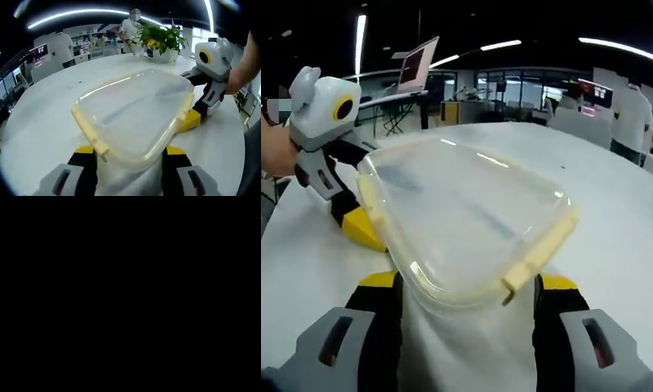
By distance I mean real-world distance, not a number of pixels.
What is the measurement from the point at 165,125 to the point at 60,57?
239.3 cm

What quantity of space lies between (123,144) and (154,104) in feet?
0.319

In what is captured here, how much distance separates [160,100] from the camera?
178 mm

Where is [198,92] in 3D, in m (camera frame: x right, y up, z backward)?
(0.233, 0.021, -0.253)

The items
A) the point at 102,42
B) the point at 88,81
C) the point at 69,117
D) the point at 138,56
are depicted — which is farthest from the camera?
the point at 102,42

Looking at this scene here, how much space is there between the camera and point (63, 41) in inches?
54.31

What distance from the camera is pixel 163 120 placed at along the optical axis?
137 mm

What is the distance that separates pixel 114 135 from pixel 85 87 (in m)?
0.231

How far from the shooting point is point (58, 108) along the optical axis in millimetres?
198

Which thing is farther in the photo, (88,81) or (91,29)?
(91,29)

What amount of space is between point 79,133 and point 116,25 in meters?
6.181

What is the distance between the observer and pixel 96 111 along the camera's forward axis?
0.150 metres

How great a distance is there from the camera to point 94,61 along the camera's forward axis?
2.398 ft

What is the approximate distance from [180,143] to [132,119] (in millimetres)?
91

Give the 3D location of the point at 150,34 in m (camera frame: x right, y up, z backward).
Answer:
(0.133, 0.437, -0.515)

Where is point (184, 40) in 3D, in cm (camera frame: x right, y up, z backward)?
(39.4, 42.4, -48.8)

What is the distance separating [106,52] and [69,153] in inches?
112.23

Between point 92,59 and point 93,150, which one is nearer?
point 93,150

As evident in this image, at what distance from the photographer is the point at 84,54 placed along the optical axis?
2.335 meters

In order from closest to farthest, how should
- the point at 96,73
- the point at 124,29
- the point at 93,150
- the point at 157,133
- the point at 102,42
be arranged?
the point at 93,150 < the point at 157,133 < the point at 96,73 < the point at 124,29 < the point at 102,42

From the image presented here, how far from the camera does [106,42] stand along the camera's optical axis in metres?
3.494

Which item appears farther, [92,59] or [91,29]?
[91,29]

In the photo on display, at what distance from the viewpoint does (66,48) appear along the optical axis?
1520 millimetres
